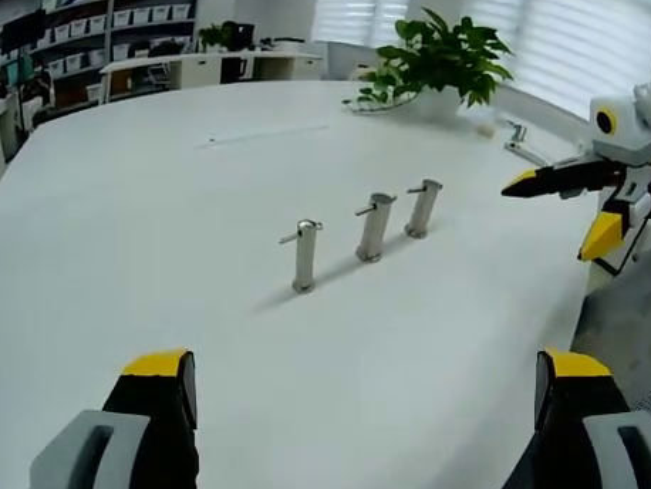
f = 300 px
**How far back from the lens is the spot at pixel (195, 147)?**
462mm

**How far is the spot at pixel (462, 361) from the spot at pixel (485, 135)?**
852mm

**Is the spot at pixel (462, 361) farther from the camera than the spot at pixel (485, 135)?**
no

**Please report the distance between the lens and the spot at pixel (397, 351).**
209mm

**Depth-wise, how much farther is the spot at pixel (448, 272) than the spot at pixel (528, 394)?**
110mm

